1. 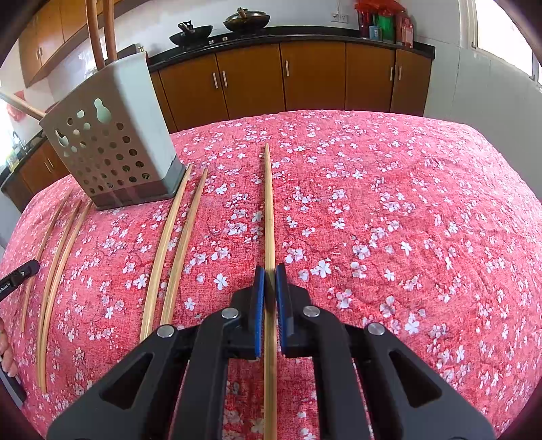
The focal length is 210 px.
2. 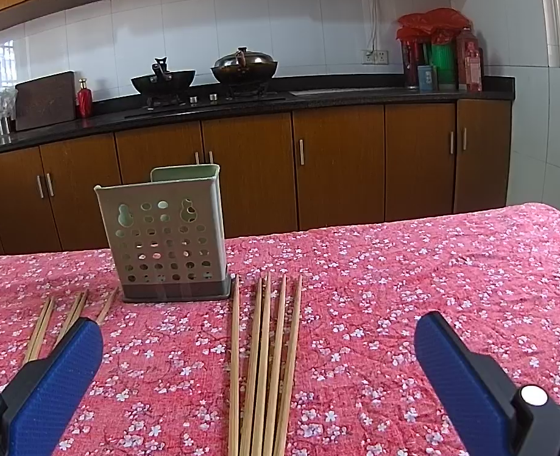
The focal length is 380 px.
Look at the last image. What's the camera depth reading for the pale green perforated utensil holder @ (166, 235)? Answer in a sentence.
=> From the lens, the pale green perforated utensil holder @ (166, 235) is about 38.4cm away.
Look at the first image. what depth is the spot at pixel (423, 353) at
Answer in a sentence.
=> Measured from the camera, the spot at pixel (423, 353) is 7.8cm away.
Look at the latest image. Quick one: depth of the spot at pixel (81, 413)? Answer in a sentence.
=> Seen from the camera, the spot at pixel (81, 413) lies at a depth of 25.0cm.
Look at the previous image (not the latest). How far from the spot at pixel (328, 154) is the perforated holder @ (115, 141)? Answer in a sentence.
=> Between the perforated holder @ (115, 141) and the spot at pixel (328, 154), the distance is 21.1cm.
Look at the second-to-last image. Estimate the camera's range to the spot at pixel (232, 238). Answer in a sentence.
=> The picture puts the spot at pixel (232, 238) at a depth of 15.0cm.
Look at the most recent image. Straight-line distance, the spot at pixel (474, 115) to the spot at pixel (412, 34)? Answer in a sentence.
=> The actual distance between the spot at pixel (474, 115) and the spot at pixel (412, 34) is close to 60.7cm.
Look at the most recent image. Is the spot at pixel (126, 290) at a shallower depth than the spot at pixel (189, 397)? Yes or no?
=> no
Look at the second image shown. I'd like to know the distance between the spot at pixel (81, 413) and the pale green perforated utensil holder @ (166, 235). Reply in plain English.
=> Straight-line distance, the spot at pixel (81, 413) to the pale green perforated utensil holder @ (166, 235): 20.2cm.
